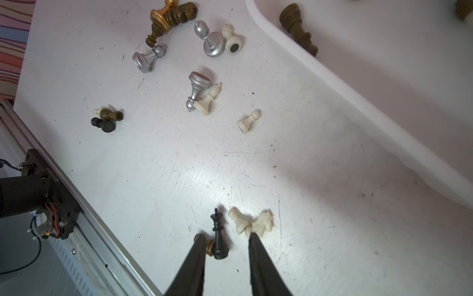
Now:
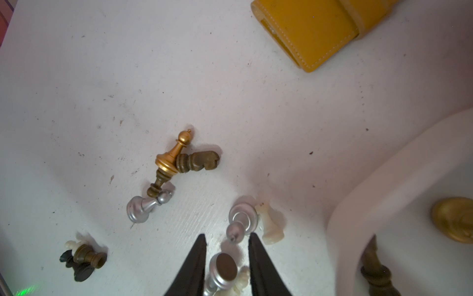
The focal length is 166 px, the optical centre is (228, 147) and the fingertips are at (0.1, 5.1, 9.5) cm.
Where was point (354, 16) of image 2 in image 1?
out of view
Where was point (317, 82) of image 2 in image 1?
out of view
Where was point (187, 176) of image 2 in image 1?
[175, 33]
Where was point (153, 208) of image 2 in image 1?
[152, 62]
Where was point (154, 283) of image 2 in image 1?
[156, 122]
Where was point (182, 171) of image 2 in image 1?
[170, 23]
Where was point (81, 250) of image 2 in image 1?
[103, 110]
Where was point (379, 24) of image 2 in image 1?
out of view
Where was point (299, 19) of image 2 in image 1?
out of view
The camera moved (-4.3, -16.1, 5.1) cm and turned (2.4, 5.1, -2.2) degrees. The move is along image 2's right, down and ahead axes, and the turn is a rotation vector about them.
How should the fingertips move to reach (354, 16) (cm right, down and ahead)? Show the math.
In image 1: out of view, so can't triangulate
Depth by eye ≈ 11.5 cm
Right of the camera ≈ 8.8 cm
Down from the camera ≈ -8.5 cm
Offset = (right, down, depth) - fingertips = (8.8, -8.5, 11.5) - (0.1, 5.1, 9.5) = (8.7, -13.6, 2.0) cm
If I closed now, would that point be between the fingertips? no
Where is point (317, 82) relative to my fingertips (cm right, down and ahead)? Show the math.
In image 1: out of view, so can't triangulate
Depth by eye ≈ 13.6 cm
Right of the camera ≈ 7.4 cm
Down from the camera ≈ -5.0 cm
Offset = (right, down, depth) - fingertips = (7.4, -5.0, 13.6) - (0.1, 5.1, 9.5) = (7.3, -10.1, 4.1) cm
If I closed now, would that point be between the fingertips? no
